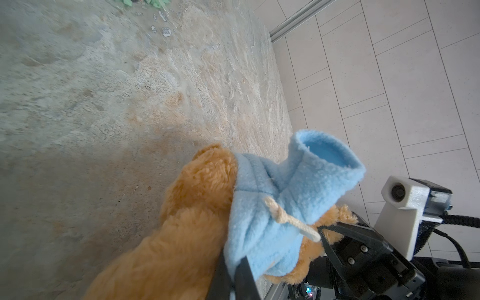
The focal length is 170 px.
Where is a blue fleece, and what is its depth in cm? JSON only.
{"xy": [322, 170], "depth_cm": 7.8}
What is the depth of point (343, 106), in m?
0.63
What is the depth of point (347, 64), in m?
0.61
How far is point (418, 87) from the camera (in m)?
0.52
